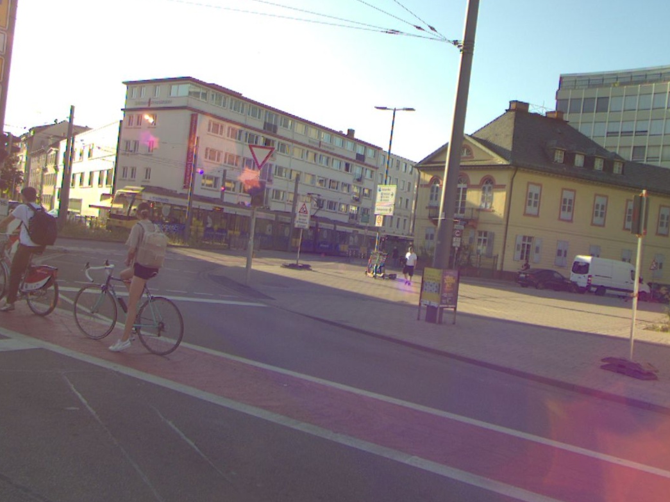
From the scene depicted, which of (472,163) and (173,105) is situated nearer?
(472,163)

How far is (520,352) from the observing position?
1191cm

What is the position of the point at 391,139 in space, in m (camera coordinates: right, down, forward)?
(3.03, -5.90, 34.74)

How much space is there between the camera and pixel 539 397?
28.1ft

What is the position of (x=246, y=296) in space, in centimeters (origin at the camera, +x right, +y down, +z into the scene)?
(-228, 113, 1616)

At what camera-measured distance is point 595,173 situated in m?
55.3

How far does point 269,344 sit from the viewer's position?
9531mm

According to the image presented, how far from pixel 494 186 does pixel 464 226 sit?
420 cm

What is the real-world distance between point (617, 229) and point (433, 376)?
52345 millimetres

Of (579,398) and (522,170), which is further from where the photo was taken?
(522,170)

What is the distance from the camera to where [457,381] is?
29.0ft

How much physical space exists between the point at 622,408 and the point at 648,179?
183 feet

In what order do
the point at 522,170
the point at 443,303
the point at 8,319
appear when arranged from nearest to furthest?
1. the point at 8,319
2. the point at 443,303
3. the point at 522,170

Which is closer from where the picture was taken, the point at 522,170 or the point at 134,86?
the point at 522,170

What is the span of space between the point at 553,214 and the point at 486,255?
6.60 metres

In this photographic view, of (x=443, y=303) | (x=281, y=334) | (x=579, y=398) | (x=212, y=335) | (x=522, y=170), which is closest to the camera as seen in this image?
(x=579, y=398)

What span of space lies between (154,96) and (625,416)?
6616 centimetres

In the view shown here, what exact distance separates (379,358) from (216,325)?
2824mm

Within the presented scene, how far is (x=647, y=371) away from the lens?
10.6m

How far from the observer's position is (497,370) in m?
10.3

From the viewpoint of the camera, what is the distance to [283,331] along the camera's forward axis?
11.2m

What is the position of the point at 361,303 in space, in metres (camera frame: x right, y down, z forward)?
(0.72, 1.45, 18.15)

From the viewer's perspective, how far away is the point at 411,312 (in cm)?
1716
